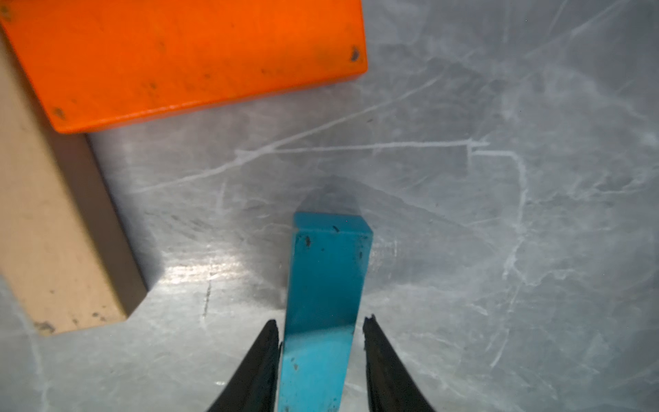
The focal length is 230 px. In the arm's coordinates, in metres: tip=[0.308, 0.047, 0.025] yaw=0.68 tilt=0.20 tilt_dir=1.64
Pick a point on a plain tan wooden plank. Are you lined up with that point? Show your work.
Plain tan wooden plank: at (69, 271)
Spot straight below the gripper: (324, 333)
Error right in the image: about -0.085 m
Error up in the image: about 0.033 m
Image right, in the arm's axes = (cos(yaw), sin(yaw)) = (cos(0.68), sin(0.68)) = (0.778, 0.629)
Image up, in the arm's axes = (-sin(yaw), cos(yaw)) = (-0.629, 0.778)
Move = error right * image right + error up * image up = -0.085 * (0.778, 0.629) + 0.033 * (-0.629, 0.778) = (-0.087, -0.028) m
Target = tip + move = (0.308, 0.047) + (-0.087, -0.028) = (0.221, 0.019) m
Distance to move = sqrt((-0.087)^2 + (-0.028)^2) = 0.091 m
Lined up (within 0.02 m)? 0.091 >= 0.02, so no
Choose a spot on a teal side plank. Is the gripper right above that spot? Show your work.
Teal side plank: at (333, 239)
Spot straight below the gripper: (324, 333)
Error right in the image: about 0.002 m
Error up in the image: about 0.042 m
Image right, in the arm's axes = (cos(yaw), sin(yaw)) = (cos(0.68), sin(0.68)) = (0.778, 0.629)
Image up, in the arm's axes = (-sin(yaw), cos(yaw)) = (-0.629, 0.778)
Move = error right * image right + error up * image up = 0.002 * (0.778, 0.629) + 0.042 * (-0.629, 0.778) = (-0.025, 0.034) m
Target = tip + move = (0.308, 0.047) + (-0.025, 0.034) = (0.283, 0.081) m
Distance to move = sqrt((-0.025)^2 + 0.034^2) = 0.042 m
Lined up (within 0.02 m)? 0.042 >= 0.02, so no
